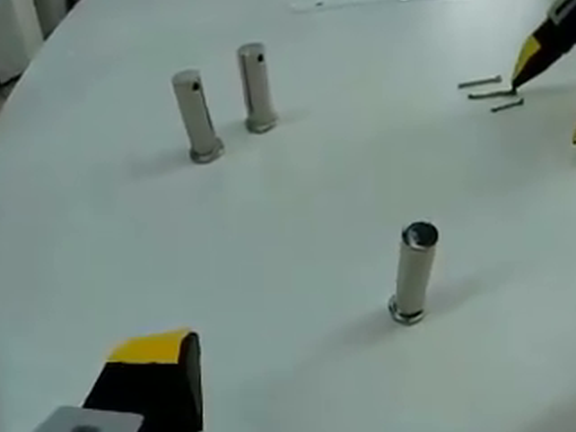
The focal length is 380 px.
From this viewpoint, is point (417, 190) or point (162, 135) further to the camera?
point (162, 135)

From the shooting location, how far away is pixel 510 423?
13.1 cm

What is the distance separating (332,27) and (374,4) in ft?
0.338

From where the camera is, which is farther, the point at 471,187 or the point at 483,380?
the point at 471,187

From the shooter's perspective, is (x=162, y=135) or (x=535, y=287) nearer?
(x=535, y=287)

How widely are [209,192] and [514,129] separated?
0.768 feet

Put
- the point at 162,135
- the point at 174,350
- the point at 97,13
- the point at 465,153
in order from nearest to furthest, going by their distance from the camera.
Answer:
1. the point at 174,350
2. the point at 465,153
3. the point at 162,135
4. the point at 97,13

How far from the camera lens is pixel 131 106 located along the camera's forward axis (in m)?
0.344

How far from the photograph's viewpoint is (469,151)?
0.804 ft

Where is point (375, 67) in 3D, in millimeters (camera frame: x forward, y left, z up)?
(336, -79, 141)

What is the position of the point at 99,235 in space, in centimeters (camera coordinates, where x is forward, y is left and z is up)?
(24.2, 13.3, -1.7)

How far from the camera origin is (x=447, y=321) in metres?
0.171

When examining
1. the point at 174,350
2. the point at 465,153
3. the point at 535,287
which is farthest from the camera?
the point at 465,153

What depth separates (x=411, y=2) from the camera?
17.86 inches

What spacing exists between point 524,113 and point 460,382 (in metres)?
0.237

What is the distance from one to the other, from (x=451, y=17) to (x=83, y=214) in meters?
0.471

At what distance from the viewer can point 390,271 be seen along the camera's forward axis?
0.196 metres

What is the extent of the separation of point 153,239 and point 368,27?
336 mm

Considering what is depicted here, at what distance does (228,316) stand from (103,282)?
0.090 metres

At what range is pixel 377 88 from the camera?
12.23 inches

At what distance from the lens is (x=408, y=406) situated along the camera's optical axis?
0.490 ft

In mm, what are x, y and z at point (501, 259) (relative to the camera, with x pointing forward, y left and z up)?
(187, -116, -27)

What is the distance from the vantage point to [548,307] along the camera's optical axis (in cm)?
16.2
